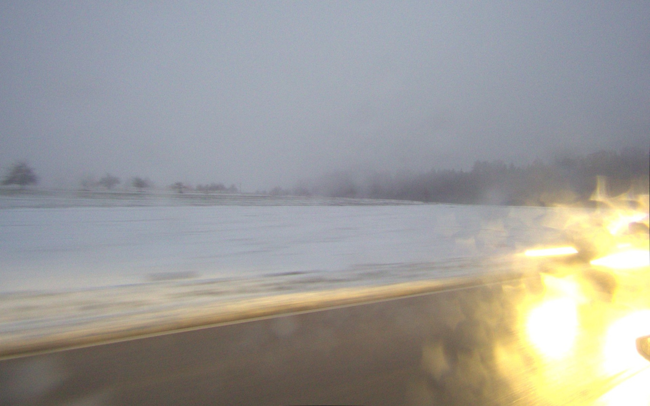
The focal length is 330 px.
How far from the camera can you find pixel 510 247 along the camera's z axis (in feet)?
46.0

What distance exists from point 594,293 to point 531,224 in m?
15.8

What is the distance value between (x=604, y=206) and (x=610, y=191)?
1.16 ft

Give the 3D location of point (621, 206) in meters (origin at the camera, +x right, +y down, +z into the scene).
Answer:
(6.46, 0.02, 7.32)

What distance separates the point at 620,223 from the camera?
24.2ft

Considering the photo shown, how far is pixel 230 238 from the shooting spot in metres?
11.5

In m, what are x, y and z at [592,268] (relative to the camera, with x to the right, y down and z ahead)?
(6.09, 1.40, 7.65)

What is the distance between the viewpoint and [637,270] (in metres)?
7.13

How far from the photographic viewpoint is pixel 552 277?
7612 millimetres

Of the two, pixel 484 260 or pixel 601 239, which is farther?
pixel 484 260

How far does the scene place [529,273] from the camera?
7.97 metres

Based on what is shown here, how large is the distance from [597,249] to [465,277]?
3.18 meters

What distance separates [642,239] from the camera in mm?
7204

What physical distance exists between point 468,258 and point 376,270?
4038mm

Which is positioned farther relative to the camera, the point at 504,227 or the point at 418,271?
the point at 504,227

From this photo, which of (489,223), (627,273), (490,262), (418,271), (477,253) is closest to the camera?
(627,273)

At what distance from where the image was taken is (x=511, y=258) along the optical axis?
1225 cm

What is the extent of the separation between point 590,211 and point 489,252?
523cm

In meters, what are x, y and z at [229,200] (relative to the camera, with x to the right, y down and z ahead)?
(-12.07, -0.64, 40.86)

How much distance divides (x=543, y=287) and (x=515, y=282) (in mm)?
609

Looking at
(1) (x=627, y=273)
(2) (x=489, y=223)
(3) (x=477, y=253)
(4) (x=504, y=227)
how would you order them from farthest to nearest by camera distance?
1. (2) (x=489, y=223)
2. (4) (x=504, y=227)
3. (3) (x=477, y=253)
4. (1) (x=627, y=273)

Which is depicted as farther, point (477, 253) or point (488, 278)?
point (477, 253)

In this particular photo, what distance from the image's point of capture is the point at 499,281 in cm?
714
